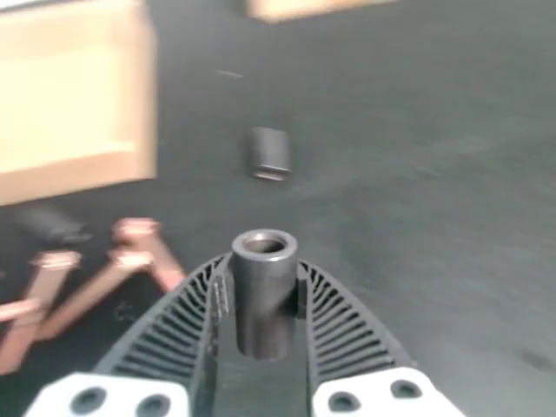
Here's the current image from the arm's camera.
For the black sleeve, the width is 2 centimeters.
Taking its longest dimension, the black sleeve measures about 4 centimeters.
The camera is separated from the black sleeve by 12 centimeters.
